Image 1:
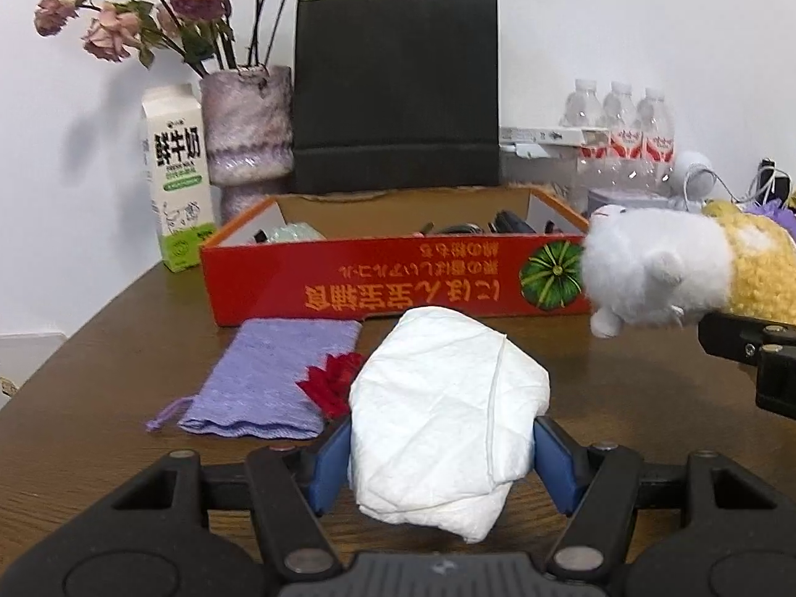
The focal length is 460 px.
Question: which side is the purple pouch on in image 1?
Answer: Left.

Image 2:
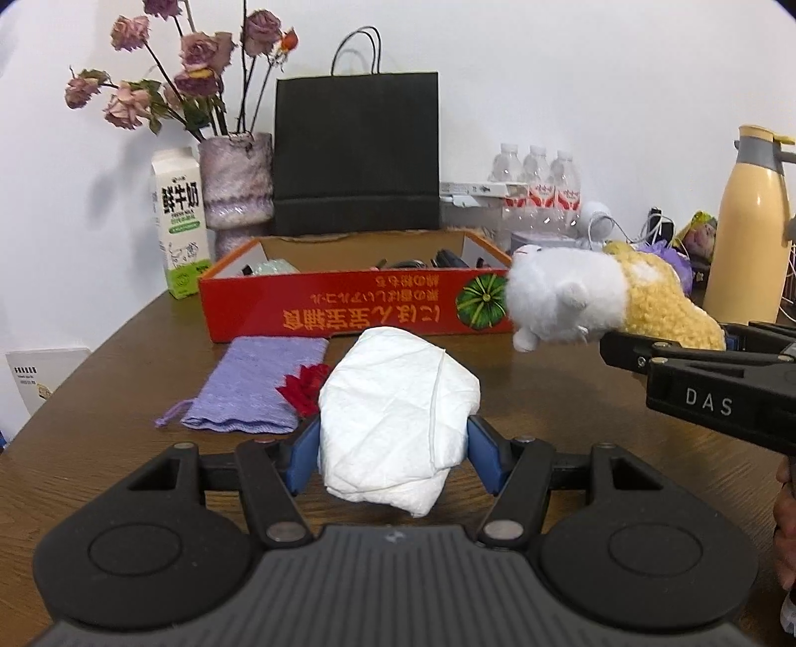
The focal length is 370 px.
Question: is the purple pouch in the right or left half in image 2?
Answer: Left.

